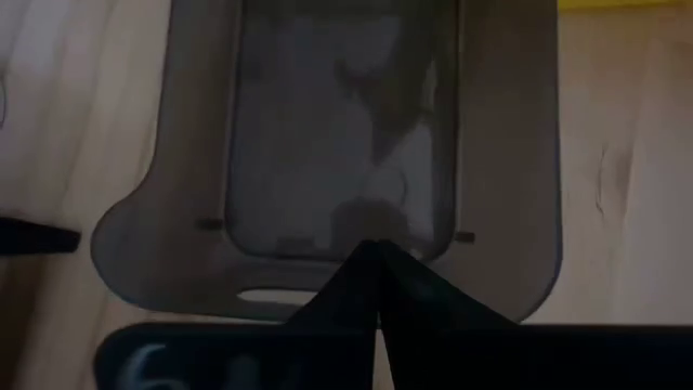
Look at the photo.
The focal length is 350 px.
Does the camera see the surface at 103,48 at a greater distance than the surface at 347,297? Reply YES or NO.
YES
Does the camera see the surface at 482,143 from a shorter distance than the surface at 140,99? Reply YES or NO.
YES
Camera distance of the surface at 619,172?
6.8 in
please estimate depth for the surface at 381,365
6.6 in
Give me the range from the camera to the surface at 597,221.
6.7 in
